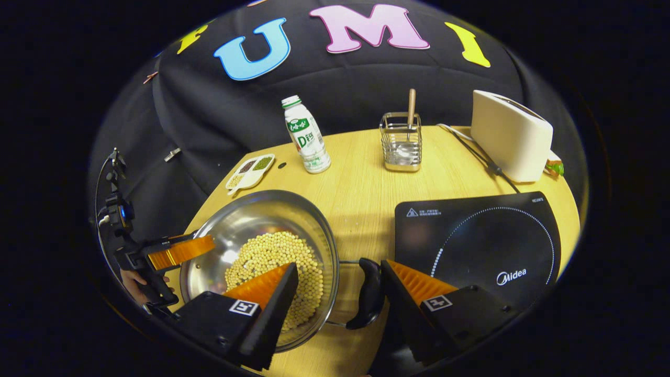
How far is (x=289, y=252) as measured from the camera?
0.755ft

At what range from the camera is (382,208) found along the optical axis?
0.27 meters

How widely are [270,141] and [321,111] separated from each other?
0.28 m

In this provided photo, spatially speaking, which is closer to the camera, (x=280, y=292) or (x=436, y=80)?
(x=280, y=292)

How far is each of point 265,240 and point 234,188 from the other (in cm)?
27.8

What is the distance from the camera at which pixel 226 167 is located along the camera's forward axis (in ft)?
2.65

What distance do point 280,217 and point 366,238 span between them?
0.14m

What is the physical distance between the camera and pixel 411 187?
0.925 ft

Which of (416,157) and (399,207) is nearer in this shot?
(399,207)

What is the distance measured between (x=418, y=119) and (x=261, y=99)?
0.60 m

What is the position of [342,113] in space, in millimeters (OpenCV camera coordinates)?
(25, -347, 582)

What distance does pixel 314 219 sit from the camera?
0.704ft

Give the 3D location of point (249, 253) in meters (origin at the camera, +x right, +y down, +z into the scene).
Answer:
(-0.149, 0.119, 0.244)

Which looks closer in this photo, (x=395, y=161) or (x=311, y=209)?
(x=311, y=209)

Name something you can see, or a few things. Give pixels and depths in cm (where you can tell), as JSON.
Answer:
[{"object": "steel pot", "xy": [251, 215], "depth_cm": 27.5}, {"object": "white drink bottle", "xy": [306, 136], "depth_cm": 33.3}, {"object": "white toaster", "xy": [510, 136]}, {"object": "black induction cooktop", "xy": [471, 246], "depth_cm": 12.7}, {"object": "wooden-handled utensil", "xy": [412, 110], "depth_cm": 29.6}]

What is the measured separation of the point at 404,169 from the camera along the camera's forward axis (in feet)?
1.01

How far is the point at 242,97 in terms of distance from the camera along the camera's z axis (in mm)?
520

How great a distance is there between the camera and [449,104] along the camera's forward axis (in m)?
0.46
